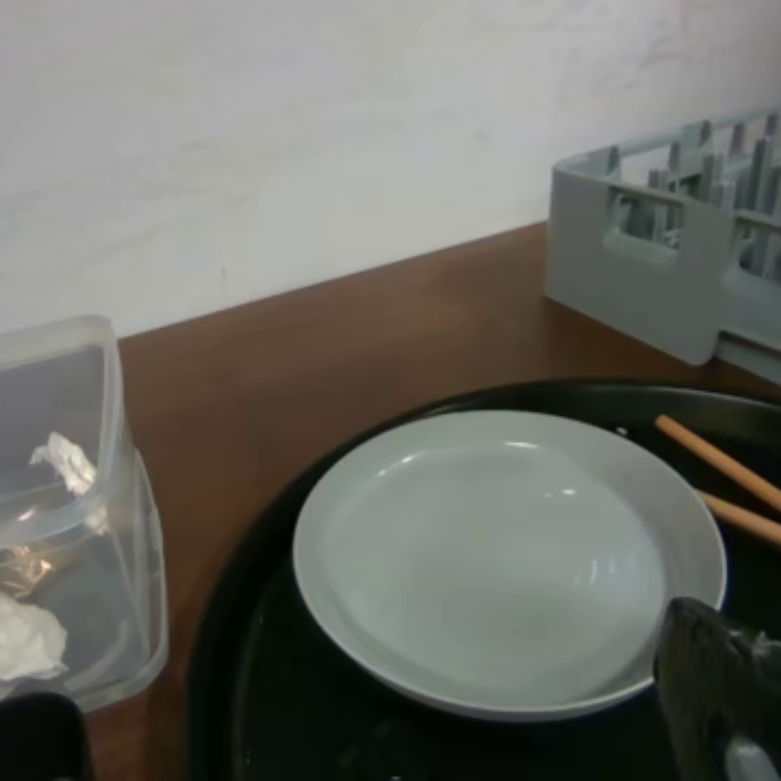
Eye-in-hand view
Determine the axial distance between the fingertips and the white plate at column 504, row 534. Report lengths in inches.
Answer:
The white plate at column 504, row 534: 8.2 inches.
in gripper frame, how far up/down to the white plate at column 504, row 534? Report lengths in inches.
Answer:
For the arm to point straight at the white plate at column 504, row 534, its up/down shift in the gripper's own frame is 5.6 inches down.
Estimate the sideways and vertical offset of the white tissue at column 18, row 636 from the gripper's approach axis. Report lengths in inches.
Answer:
Move the gripper 4.9 inches to the left and 5.7 inches down.
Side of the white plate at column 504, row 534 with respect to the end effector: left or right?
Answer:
The answer is right.
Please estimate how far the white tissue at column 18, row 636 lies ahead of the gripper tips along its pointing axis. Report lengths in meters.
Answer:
0.144 meters from the fingertips.
